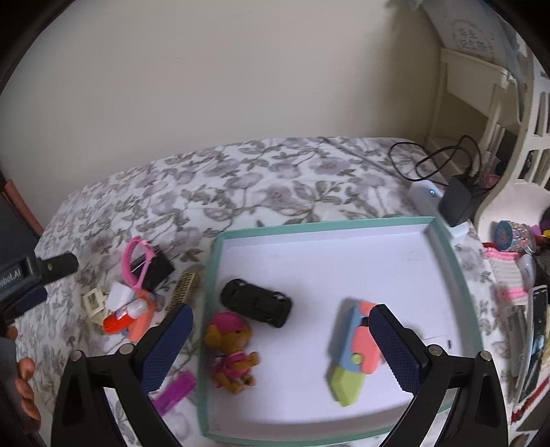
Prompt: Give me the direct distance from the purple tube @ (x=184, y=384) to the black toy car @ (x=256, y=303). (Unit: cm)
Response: 12.2

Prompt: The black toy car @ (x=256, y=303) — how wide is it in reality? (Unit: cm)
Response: 3.3

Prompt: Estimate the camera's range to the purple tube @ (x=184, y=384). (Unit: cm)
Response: 16.9

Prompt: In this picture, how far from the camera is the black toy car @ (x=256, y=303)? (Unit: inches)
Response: 7.9

